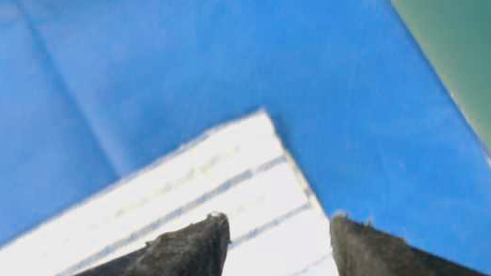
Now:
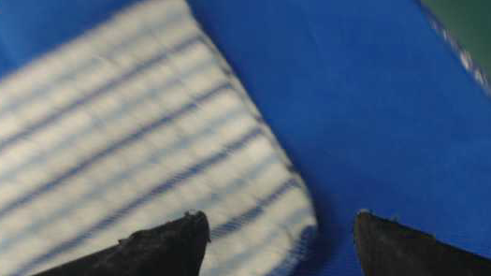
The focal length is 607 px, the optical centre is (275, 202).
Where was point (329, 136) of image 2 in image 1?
hidden
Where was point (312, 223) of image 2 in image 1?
out of view
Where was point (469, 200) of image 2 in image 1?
out of view
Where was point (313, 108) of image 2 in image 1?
hidden
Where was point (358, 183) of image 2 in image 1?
out of view
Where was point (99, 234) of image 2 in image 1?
out of view
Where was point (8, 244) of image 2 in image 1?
out of view
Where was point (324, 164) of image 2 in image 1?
out of view
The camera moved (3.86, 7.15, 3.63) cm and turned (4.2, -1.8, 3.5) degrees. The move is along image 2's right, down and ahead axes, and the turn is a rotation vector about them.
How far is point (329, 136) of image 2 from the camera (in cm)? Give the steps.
Same point in image 1: hidden, so can't triangulate
Depth by eye ~ 25.2 cm
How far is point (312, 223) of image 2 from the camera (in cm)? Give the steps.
Same point in image 1: out of view, so can't triangulate
Depth by eye ~ 23.6 cm
